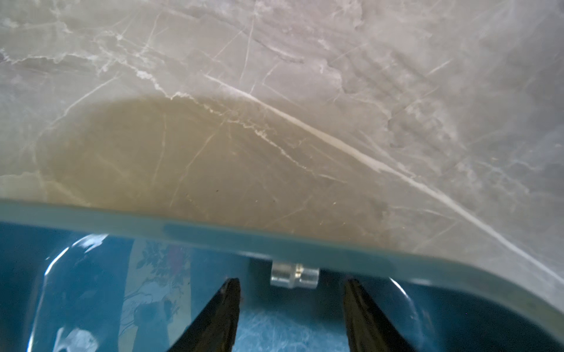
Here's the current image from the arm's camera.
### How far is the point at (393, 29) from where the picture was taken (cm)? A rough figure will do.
The point at (393, 29) sits about 12 cm away.

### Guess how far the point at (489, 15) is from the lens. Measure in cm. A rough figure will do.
Approximately 12 cm.

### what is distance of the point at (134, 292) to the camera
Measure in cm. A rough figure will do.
11 cm from the camera.

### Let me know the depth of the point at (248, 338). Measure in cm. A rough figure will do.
It's roughly 11 cm from the lens.

